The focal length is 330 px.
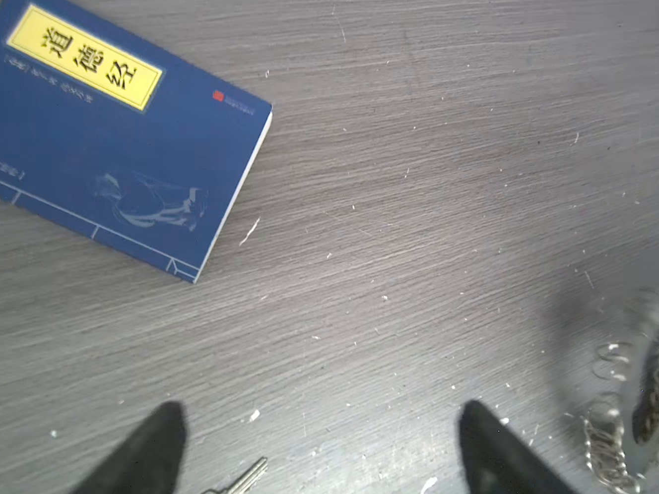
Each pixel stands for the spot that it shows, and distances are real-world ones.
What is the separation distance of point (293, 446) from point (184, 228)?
0.154 metres

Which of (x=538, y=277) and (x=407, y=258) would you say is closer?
(x=407, y=258)

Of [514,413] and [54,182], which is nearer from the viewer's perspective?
[54,182]

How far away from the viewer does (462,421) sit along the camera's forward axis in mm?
99

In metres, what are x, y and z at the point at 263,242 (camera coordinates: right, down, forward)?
(-0.049, -0.004, 0.244)

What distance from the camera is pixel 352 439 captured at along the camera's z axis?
239 millimetres

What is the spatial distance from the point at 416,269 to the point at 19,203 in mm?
276

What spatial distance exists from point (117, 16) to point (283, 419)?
303mm

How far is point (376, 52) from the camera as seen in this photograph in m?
0.299

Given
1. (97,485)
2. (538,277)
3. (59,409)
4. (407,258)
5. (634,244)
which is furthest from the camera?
(634,244)

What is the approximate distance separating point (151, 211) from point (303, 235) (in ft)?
0.348

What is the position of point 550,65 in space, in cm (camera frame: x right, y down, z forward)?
(23.5, -18.2, 35.7)

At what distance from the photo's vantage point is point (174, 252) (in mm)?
216

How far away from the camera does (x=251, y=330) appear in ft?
0.762

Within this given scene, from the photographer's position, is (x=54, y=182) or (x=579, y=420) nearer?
(x=54, y=182)

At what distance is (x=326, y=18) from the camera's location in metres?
0.291

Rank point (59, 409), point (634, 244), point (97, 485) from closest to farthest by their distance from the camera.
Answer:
point (97, 485)
point (59, 409)
point (634, 244)

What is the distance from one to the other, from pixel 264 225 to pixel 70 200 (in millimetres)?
124

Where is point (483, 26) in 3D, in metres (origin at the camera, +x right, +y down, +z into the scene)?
(0.158, -0.214, 0.341)

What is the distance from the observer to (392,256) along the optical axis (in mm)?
270

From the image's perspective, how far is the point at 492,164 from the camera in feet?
1.026

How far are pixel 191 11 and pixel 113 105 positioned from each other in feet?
0.340

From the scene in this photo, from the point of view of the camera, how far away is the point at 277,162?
256 millimetres
